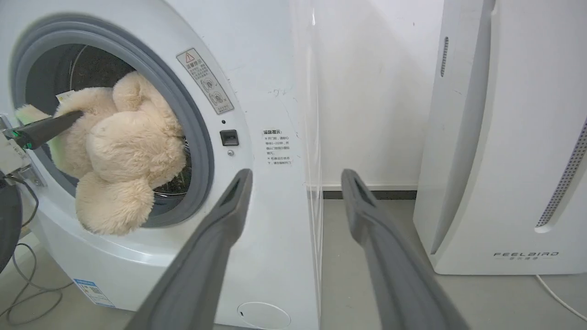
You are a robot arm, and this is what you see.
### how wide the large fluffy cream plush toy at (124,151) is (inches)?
Looks like 6.8 in.

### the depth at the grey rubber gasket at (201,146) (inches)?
Roughly 12.2 in.

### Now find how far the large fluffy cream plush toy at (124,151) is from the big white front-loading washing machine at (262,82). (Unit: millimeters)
186 mm or so.

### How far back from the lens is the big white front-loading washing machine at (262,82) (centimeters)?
Around 24.2 cm.

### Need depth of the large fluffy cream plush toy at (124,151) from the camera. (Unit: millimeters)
Around 267 mm.

